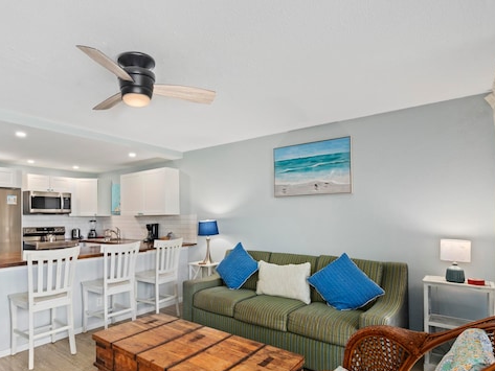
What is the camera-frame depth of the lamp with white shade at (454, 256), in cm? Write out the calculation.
Edges: (455, 239), (455, 283)
Real size across the line of sight ≈ 37.3 cm
Apparent size = 283 − 239 = 44 px
Focal length ≈ 310 px
Depth = focal length × real size ÷ apparent size = 310 × 37.3 ÷ 44 = 262.8 cm
